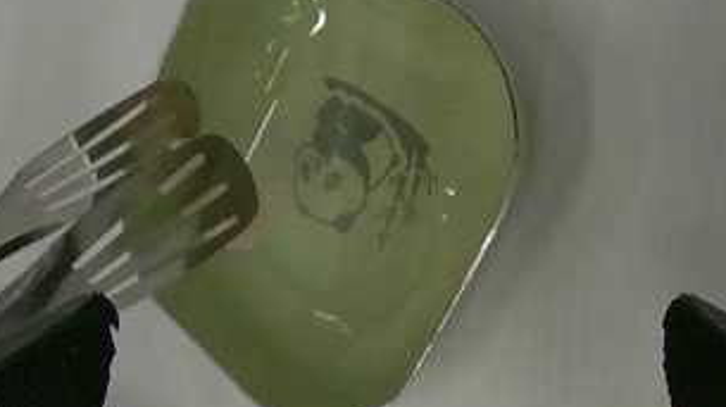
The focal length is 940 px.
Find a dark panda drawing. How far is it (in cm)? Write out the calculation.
Location: (365, 158)
Edge pixels: (340, 232), (389, 111)
Size in pixels = sqrt((389 - 340)^2 + (232 - 111)^2) = 131 px
Real size: about 4.6 cm
Distance = focal length * real size / size in pixels = 940 * 4.6 / 131 = 33.0 cm
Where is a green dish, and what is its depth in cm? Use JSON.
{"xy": [360, 94], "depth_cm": 31.8}
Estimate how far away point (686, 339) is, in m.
0.139
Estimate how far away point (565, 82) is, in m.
0.280
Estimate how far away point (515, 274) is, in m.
0.288
